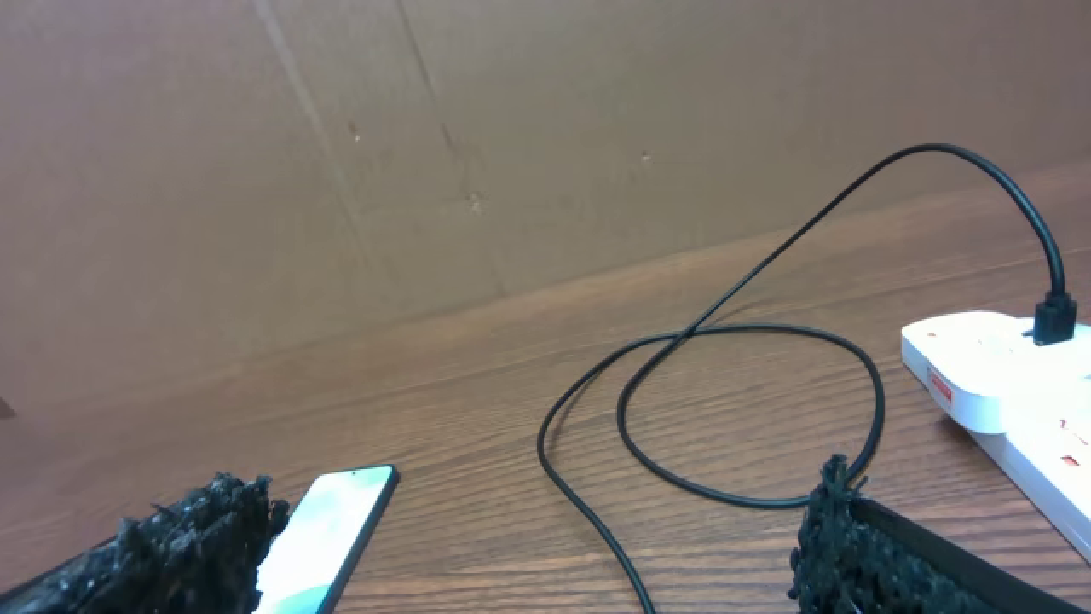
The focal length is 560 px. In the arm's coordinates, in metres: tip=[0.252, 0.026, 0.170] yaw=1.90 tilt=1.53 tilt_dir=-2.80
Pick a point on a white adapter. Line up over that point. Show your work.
White adapter: at (1010, 384)
Going straight down, the gripper lands: below the picture
Offset right in the picture ~ 0.183 m
Offset up in the picture ~ 0.140 m
Picture right, in the arm's axes = (cos(yaw), sin(yaw)) = (cos(1.90), sin(1.90)) = (-0.323, 0.946)
Picture up, in the arm's axes = (-sin(yaw), cos(yaw)) = (-0.946, -0.323)
Move = offset right * picture right + offset up * picture up = 0.183 * (-0.323, 0.946) + 0.140 * (-0.946, -0.323) = (-0.192, 0.128) m
Target = tip + move = (0.252, 0.026) + (-0.192, 0.128) = (0.060, 0.154) m
Distance to move = sqrt((-0.192)**2 + 0.128**2) = 0.231 m
Lined up already (within 0.02 m)? 0.231 >= 0.02, so no
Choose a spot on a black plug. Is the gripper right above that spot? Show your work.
Black plug: at (1054, 312)
Going straight down, the gripper lands: below the picture
Offset right in the picture ~ 0.211 m
Offset up in the picture ~ 0.155 m
Picture right, in the arm's axes = (cos(yaw), sin(yaw)) = (cos(1.90), sin(1.90)) = (-0.323, 0.946)
Picture up, in the arm's axes = (-sin(yaw), cos(yaw)) = (-0.946, -0.323)
Move = offset right * picture right + offset up * picture up = 0.211 * (-0.323, 0.946) + 0.155 * (-0.946, -0.323) = (-0.215, 0.150) m
Target = tip + move = (0.252, 0.026) + (-0.215, 0.150) = (0.037, 0.176) m
Distance to move = sqrt((-0.215)**2 + 0.150**2) = 0.262 m
Lined up (within 0.02 m)? 0.262 >= 0.02, so no
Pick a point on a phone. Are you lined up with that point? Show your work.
Phone: at (309, 565)
Going straight down, the gripper lands: below the picture
Offset right in the picture ~ -0.214 m
Offset up in the picture ~ 0.171 m
Picture right, in the arm's axes = (cos(yaw), sin(yaw)) = (cos(1.90), sin(1.90)) = (-0.323, 0.946)
Picture up, in the arm's axes = (-sin(yaw), cos(yaw)) = (-0.946, -0.323)
Move = offset right * picture right + offset up * picture up = -0.214 * (-0.323, 0.946) + 0.171 * (-0.946, -0.323) = (-0.093, -0.258) m
Target = tip + move = (0.252, 0.026) + (-0.093, -0.258) = (0.159, -0.232) m
Distance to move = sqrt((-0.093)**2 + (-0.258)**2) = 0.274 m
Lined up (within 0.02 m)? 0.274 >= 0.02, so no
